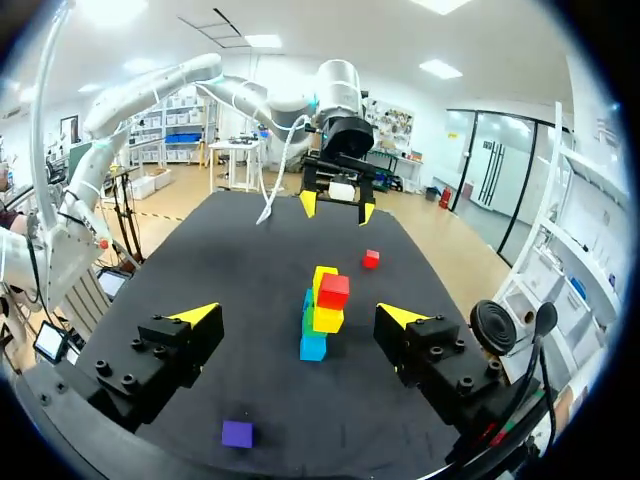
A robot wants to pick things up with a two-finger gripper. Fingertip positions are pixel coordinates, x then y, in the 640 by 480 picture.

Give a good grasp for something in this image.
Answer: [[358, 259], [380, 264]]

